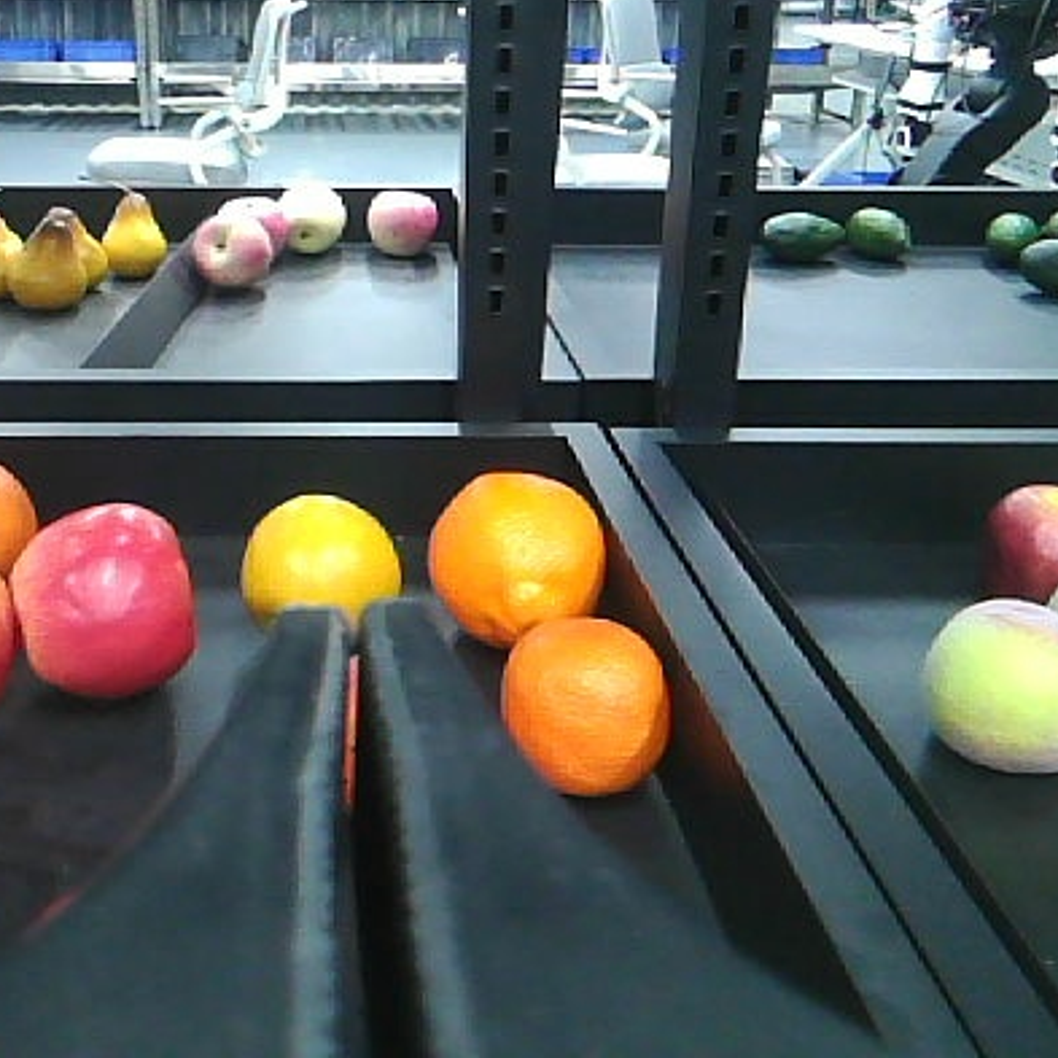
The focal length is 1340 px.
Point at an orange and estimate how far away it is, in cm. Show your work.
Pixel: (585, 709)
Edge pixels: (585, 617), (585, 795)
Span in the image = 795 - 617 = 178 px
Physical span ≈ 7.4 cm
Distance from the camera = focal length × physical span / span in the image = 1340 × 7.4 / 178 = 55.7 cm
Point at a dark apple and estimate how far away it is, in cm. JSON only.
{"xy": [1045, 531], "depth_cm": 73.7}
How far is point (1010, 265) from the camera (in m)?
1.516
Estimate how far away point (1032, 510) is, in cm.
75.4
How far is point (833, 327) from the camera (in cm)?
128.1
